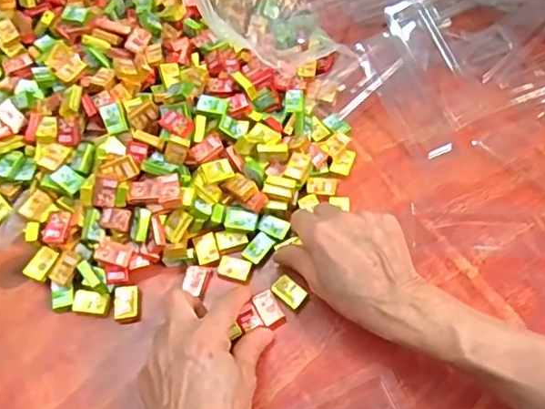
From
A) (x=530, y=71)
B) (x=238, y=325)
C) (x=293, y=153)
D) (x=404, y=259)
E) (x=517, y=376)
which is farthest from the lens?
(x=530, y=71)

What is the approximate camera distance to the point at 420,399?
0.376m

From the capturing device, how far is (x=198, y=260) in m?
0.437

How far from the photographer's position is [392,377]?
379mm

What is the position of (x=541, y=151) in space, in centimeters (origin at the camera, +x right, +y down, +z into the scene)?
(24.8, -4.9, 46.7)

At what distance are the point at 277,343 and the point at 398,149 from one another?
20.7 centimetres

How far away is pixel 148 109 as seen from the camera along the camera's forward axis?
0.475 metres

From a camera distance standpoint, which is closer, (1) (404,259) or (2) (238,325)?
(1) (404,259)

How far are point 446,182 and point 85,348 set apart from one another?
325 mm

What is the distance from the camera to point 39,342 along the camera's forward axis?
1.397 ft

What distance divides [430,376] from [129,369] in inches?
8.82

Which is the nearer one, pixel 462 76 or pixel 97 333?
pixel 97 333

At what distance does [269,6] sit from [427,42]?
6.47 inches

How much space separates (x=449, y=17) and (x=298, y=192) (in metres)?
0.248

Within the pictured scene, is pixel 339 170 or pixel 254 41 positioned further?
pixel 254 41

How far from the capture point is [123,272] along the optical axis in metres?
0.430

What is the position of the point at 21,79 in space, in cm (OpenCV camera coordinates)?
(-22.8, -11.4, 51.2)

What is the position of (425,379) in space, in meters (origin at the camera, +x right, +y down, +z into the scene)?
(0.112, 0.129, 0.382)

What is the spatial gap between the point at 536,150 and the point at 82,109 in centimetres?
40.9

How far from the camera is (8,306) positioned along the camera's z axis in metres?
0.444

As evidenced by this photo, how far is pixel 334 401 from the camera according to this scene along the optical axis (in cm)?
38.3

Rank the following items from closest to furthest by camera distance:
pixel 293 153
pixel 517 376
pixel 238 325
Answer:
pixel 517 376 → pixel 238 325 → pixel 293 153

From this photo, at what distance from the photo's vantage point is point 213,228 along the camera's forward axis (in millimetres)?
446
